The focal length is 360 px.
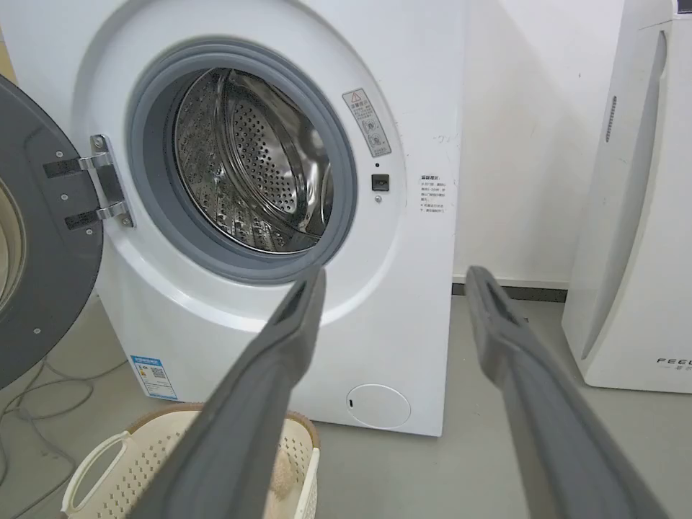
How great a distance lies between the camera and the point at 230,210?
860 mm

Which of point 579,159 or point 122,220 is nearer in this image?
point 122,220

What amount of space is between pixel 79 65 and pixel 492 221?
86.2 cm

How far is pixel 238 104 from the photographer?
2.778ft

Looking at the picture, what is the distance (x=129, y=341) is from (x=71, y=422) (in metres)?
0.264

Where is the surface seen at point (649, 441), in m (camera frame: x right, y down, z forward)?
(0.548, 0.332, 0.569)

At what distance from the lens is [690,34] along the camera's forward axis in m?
0.386

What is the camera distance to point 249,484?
0.200ft

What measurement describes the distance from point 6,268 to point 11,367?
0.476 feet

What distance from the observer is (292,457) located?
0.565m

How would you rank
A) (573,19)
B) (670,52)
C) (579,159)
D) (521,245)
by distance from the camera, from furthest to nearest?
1. (521,245)
2. (579,159)
3. (573,19)
4. (670,52)

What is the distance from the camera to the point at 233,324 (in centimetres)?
61.5

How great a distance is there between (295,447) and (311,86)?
0.517 metres

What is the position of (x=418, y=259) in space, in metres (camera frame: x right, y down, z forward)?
(0.096, -0.001, 0.463)

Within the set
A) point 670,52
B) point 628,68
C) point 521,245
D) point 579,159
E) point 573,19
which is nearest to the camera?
point 670,52

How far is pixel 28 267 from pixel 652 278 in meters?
0.925

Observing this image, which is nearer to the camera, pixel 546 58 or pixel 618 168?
pixel 618 168

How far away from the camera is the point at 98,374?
914mm

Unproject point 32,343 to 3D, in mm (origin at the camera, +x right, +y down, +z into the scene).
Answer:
(-432, 116, 528)

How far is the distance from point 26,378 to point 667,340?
1.415m

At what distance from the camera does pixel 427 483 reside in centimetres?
57.4

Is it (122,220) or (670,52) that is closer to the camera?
(670,52)

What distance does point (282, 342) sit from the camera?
0.085 m
